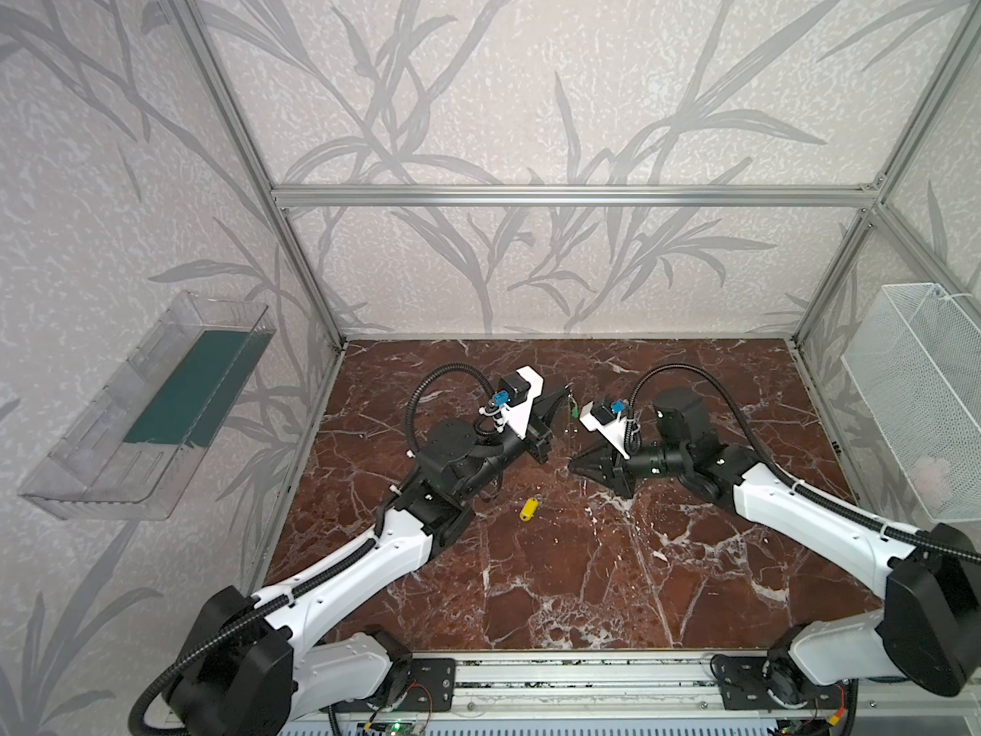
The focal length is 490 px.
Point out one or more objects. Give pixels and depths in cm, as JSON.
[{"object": "pink object in basket", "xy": [933, 480], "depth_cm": 74.5}, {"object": "aluminium mounting rail", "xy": [527, 686], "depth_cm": 76.9}, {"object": "white wire mesh basket", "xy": [966, 455], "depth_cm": 77.1}, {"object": "green circuit board", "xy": [401, 728], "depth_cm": 71.8}]
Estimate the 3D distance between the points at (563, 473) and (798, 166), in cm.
76.3
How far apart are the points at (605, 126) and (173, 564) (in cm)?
101.6
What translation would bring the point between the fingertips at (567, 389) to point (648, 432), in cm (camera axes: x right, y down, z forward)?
11.7, 6.1, 0.0
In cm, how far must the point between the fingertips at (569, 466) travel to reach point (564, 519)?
21.0
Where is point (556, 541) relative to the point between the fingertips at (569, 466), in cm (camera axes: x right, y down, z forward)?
-2.0, 16.5, 13.8
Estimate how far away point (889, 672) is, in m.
0.51
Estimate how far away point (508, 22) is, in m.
0.77
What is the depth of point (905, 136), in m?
0.88
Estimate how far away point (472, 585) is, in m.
0.85
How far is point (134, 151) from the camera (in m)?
0.67
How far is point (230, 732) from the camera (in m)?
0.40
